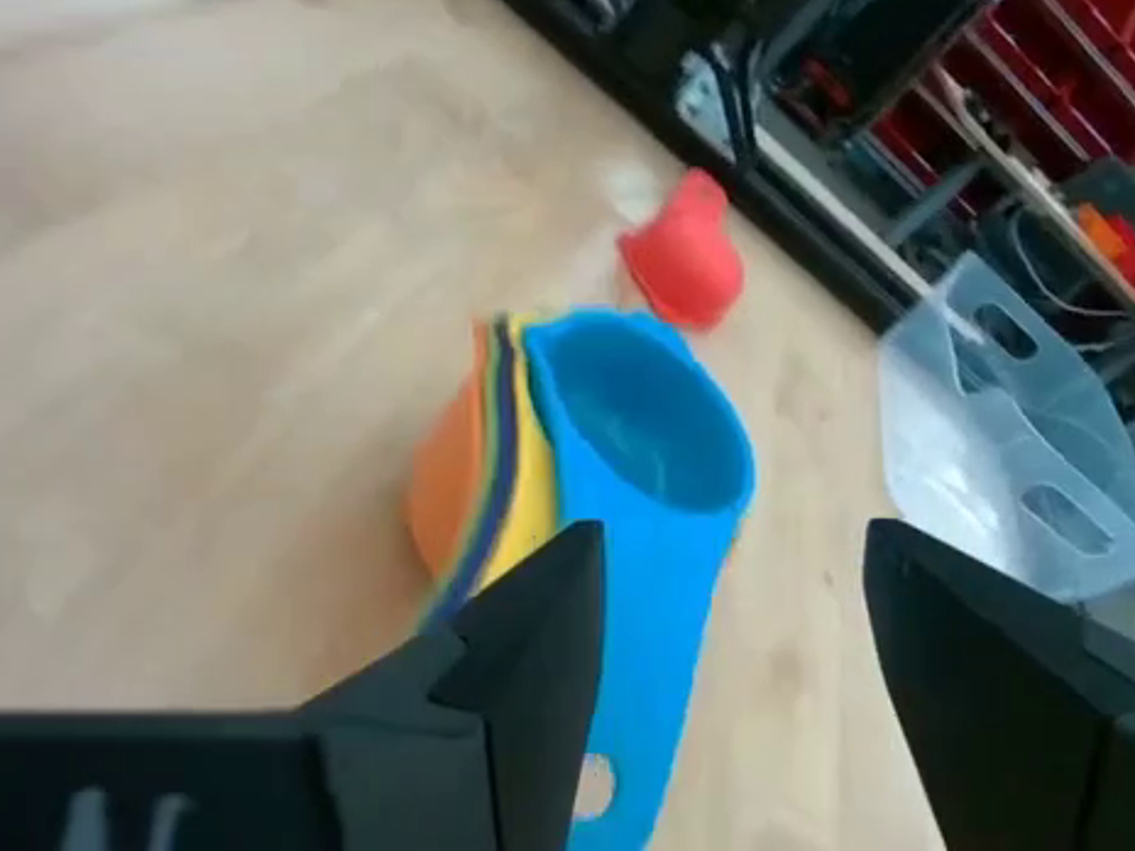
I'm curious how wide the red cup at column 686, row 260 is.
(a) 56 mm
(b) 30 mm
a
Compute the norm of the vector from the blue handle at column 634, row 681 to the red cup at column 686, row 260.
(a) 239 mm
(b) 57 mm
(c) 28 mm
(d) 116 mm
a
